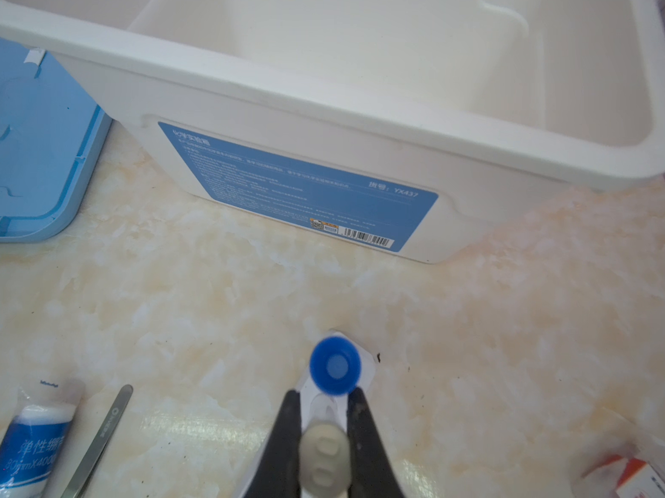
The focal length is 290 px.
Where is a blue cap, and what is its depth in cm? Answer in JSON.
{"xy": [336, 357], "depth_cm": 9.4}
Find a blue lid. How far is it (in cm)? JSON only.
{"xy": [9, 124], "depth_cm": 31.7}
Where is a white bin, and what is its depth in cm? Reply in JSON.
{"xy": [378, 116], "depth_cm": 11.2}
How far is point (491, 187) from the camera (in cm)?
14.3
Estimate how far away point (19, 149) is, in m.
0.305
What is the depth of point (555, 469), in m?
0.214
